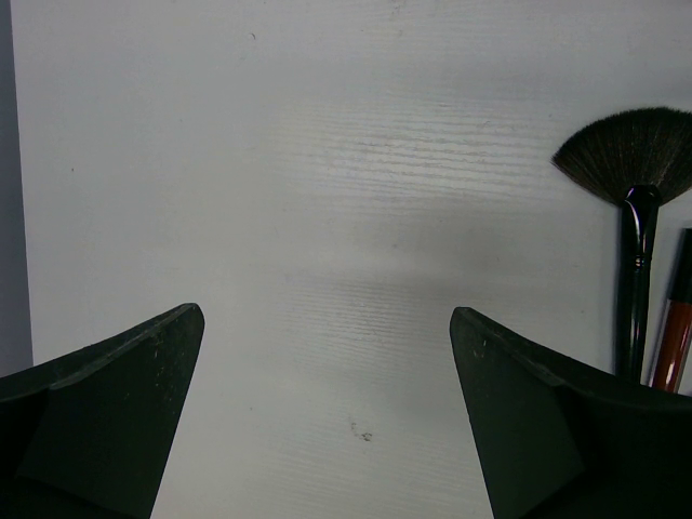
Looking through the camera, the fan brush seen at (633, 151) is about 21 cm away.
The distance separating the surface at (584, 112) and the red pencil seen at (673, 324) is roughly 12 cm.
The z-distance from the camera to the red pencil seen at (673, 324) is 22 cm.
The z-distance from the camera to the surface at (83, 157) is 31 cm.
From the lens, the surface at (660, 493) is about 6 cm away.
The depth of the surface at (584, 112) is 22 cm.
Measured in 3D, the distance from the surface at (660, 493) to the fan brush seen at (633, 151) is 21 cm.
